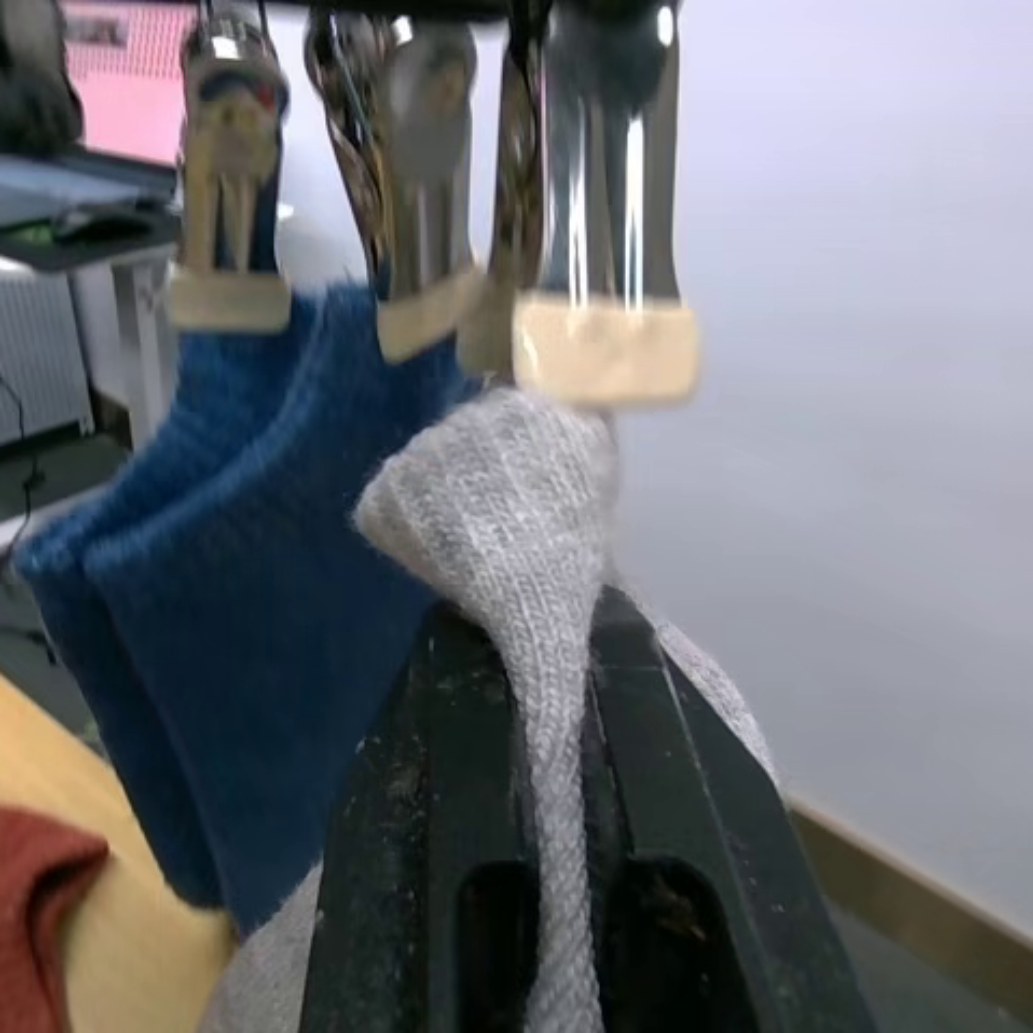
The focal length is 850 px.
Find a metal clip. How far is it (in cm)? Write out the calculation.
Position in the image: (223, 287)
Opposite edges: (182, 168), (279, 168)
Size in pixels = 279 - 182 = 97 px
True size ≈ 1.6 cm
Distance from the camera = focal length * true size / size in pixels = 850 * 1.6 / 97 = 14.0 cm
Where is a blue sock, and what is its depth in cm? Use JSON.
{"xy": [233, 376], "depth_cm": 14.8}
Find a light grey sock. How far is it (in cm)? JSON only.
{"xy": [492, 505], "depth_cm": 6.9}
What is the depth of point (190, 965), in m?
0.22
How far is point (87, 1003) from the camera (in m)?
0.21
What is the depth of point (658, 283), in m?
0.08
